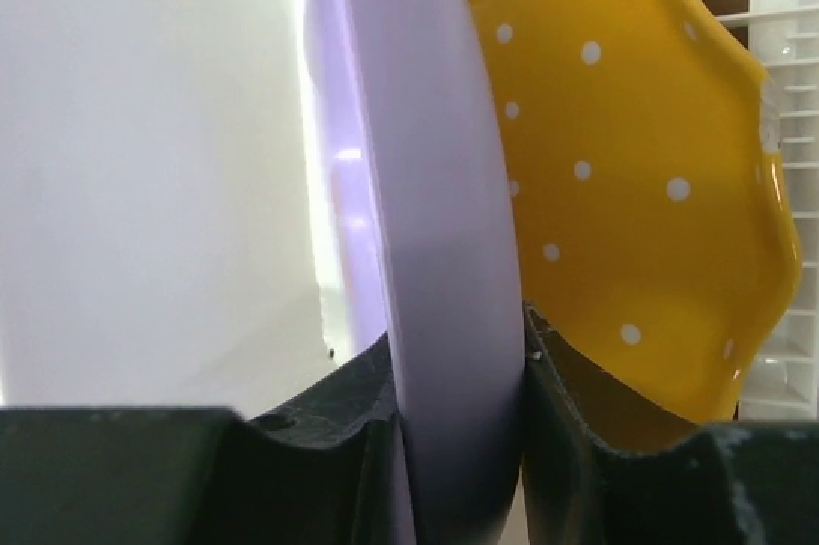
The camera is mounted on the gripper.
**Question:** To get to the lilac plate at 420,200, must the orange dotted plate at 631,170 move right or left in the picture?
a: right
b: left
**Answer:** b: left

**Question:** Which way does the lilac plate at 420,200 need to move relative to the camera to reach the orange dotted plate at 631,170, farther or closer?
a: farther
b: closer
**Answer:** a: farther

